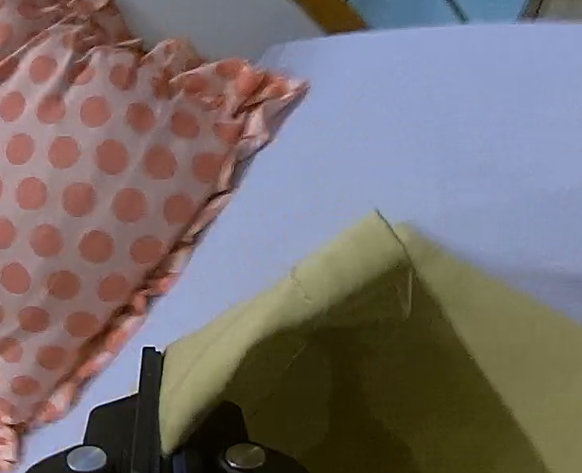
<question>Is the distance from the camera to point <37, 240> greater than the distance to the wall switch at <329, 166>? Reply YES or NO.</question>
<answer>I'd need a view that shows the wall switch, and this one doesn't.</answer>
<question>In this image, which is closer: point <237, 138> or point <509, 195>? Tell me briefly.</question>
<answer>Closer: point <509, 195></answer>
